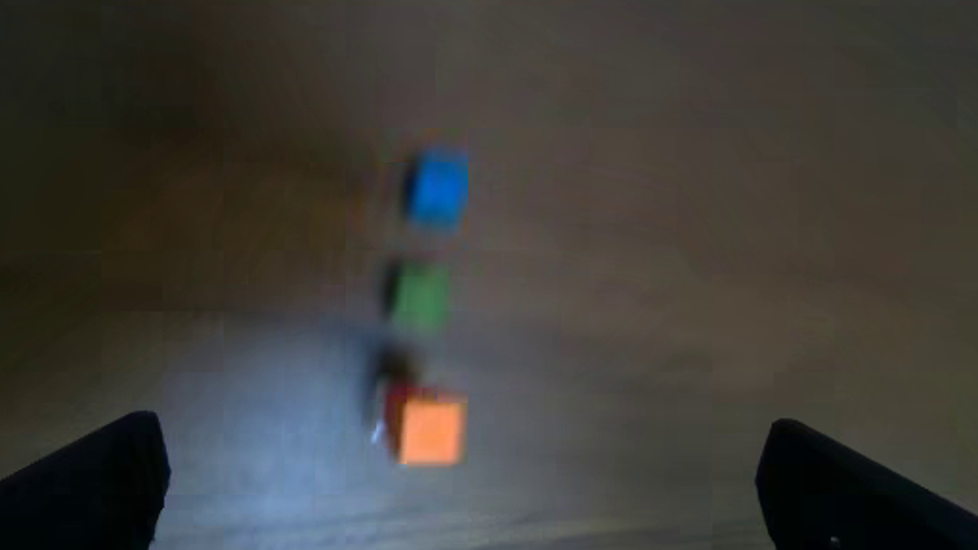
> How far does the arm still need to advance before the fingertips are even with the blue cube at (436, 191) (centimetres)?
It's 25.5 cm.
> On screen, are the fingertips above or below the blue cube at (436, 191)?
The fingertips appear below the blue cube at (436, 191) in the photo.
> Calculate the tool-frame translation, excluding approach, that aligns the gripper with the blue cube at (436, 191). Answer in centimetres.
To line the gripper up with the blue cube at (436, 191) in its own frame, it should move 2.7 cm to the left and 6.6 cm down.
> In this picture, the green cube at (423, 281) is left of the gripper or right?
Left, no doubt.
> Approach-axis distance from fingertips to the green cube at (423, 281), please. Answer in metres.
Approximately 0.239 m.
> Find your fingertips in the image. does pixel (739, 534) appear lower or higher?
Pixel (739, 534) is lower in the image.
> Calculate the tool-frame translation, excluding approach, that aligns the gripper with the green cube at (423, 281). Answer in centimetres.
The gripper should go 3.4 cm to the left and 11.6 cm down.
